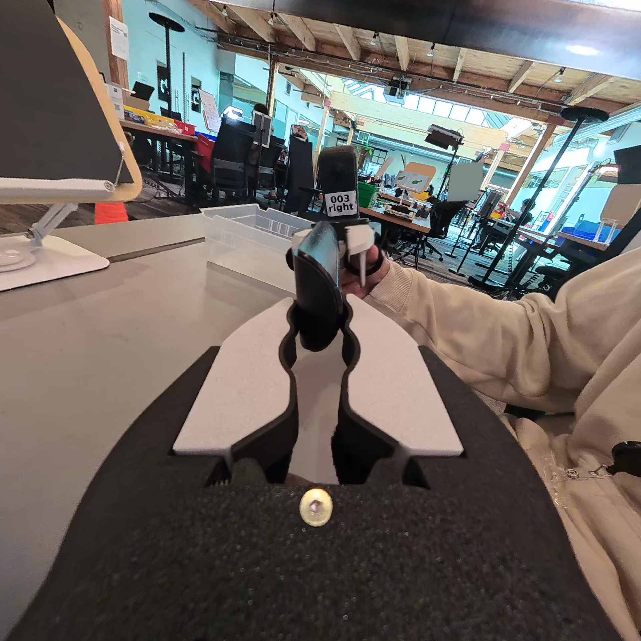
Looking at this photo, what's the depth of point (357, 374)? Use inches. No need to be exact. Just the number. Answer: 3
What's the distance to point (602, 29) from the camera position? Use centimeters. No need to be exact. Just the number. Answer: 268
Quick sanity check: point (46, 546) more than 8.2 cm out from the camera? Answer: yep
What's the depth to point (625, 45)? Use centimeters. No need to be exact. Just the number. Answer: 268
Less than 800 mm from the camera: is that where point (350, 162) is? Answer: yep
